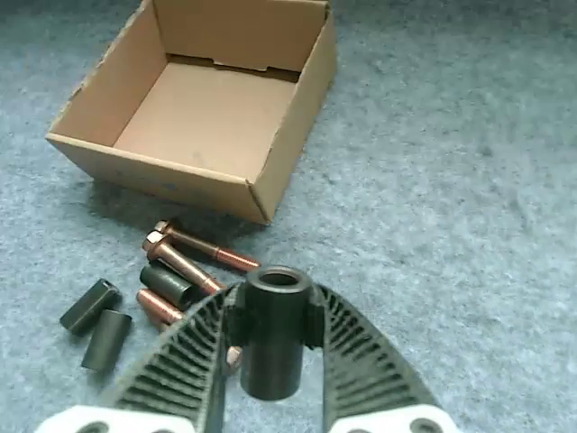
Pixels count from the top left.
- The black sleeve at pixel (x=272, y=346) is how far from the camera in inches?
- 4.4 inches
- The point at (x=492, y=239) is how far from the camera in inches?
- 9.4 inches
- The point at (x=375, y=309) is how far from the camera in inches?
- 9.1 inches
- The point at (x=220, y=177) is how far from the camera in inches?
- 8.9 inches
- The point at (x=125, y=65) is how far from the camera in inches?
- 12.4 inches
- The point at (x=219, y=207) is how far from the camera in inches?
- 10.5 inches
